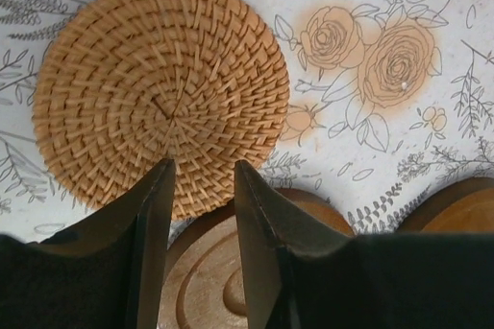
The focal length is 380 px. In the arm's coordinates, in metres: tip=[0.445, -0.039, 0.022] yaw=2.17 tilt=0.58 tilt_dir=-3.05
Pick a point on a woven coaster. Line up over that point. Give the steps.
Woven coaster: pixel (160, 96)
Going straight down, the gripper lands at: (198, 161)
Gap right in the picture ≈ -0.014 m
Gap up in the picture ≈ 0.029 m
Picture right, in the arm's axes = (cos(yaw), sin(yaw)) = (cos(2.17), sin(2.17)) = (-0.564, 0.826)
Picture up, in the arm's axes = (-sin(yaw), cos(yaw)) = (-0.826, -0.564)
Move = gap right × picture right + gap up × picture up = -0.014 × (-0.564, 0.826) + 0.029 × (-0.826, -0.564) = (-0.016, -0.028) m
Goal = tip + move = (0.445, -0.039) + (-0.016, -0.028) = (0.429, -0.067) m
Length of the move = √((-0.016)² + (-0.028)²) = 0.032 m
Lined up before the move (within 0.02 m)? 0.032 ≥ 0.02, so no
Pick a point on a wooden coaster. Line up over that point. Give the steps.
Wooden coaster: pixel (210, 284)
Going straight down, the gripper lands at: (198, 161)
Gap right in the picture ≈ 0.005 m
Gap up in the picture ≈ -0.067 m
Picture right, in the arm's axes = (cos(yaw), sin(yaw)) = (cos(2.17), sin(2.17)) = (-0.564, 0.826)
Picture up, in the arm's axes = (-sin(yaw), cos(yaw)) = (-0.826, -0.564)
Move = gap right × picture right + gap up × picture up = 0.005 × (-0.564, 0.826) + (-0.067) × (-0.826, -0.564) = (0.053, 0.042) m
Goal = tip + move = (0.445, -0.039) + (0.053, 0.042) = (0.498, 0.003) m
Length of the move = √(0.053² + 0.042²) = 0.068 m
Lined up before the move (within 0.02 m)? 0.068 ≥ 0.02, so no
